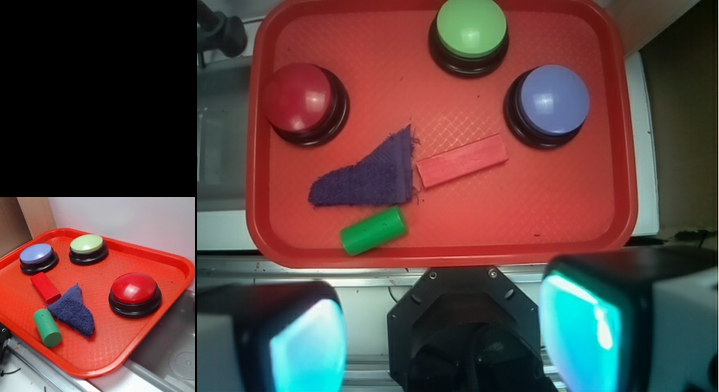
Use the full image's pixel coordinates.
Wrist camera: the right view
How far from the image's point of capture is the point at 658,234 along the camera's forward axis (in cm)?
29.7

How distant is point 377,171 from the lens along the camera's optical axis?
0.905 ft

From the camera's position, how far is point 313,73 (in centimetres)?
25.5

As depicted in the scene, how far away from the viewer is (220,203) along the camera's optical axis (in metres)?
0.28

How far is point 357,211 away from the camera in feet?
0.92

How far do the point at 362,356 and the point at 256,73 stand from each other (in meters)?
0.32

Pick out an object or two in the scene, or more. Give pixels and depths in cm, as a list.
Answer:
- green button (472, 27): 26.2 cm
- purple button (552, 100): 25.7 cm
- tray (442, 246): 28.2 cm

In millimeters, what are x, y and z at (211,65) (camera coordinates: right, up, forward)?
(-274, 157, 282)

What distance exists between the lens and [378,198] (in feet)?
0.90

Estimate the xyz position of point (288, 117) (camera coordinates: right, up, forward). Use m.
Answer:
(-0.152, 0.079, 0.252)

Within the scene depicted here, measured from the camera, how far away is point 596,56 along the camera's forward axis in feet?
0.98

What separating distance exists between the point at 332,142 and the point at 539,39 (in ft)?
0.85

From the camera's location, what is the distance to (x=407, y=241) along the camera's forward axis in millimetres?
281

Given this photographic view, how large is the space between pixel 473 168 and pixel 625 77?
0.20m

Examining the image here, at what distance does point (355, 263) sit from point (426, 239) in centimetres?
7.4
